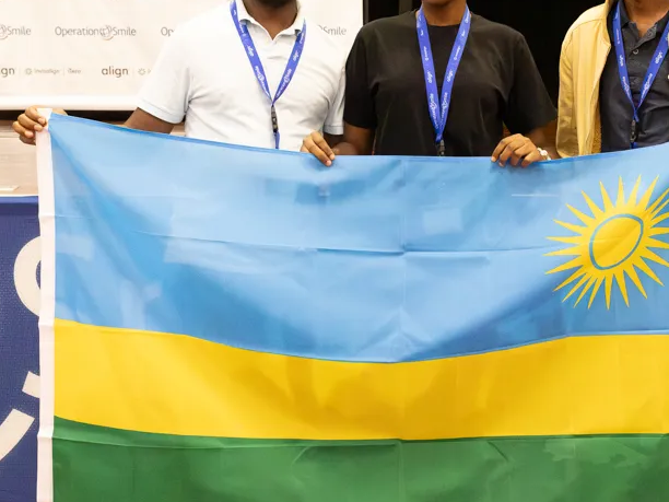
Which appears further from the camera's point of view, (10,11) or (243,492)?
(10,11)

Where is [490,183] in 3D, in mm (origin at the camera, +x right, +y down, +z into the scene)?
(367, -159, 2223)

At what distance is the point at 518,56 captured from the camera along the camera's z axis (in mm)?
2279

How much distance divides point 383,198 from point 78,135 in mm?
728

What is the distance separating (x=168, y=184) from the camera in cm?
226

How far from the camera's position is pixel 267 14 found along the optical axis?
94.4 inches

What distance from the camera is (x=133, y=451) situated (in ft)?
7.54

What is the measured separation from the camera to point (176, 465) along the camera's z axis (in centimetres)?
230

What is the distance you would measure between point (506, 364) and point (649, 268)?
0.41 meters

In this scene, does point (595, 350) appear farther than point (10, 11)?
No

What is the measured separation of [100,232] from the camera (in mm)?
2266

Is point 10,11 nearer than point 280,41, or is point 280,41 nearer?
point 280,41

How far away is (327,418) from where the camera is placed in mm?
2284

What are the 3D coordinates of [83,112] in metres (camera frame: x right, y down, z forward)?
(-2.02, -1.12, 7.82)

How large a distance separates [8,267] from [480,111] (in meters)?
1.39

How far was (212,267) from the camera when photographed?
2.26 metres

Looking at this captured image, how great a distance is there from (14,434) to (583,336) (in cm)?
164

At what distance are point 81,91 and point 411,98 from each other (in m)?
5.70

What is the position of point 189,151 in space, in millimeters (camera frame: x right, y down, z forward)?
(-339, -234, 2261)

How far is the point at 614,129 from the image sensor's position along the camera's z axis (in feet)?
7.60

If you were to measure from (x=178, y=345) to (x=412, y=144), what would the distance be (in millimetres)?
729
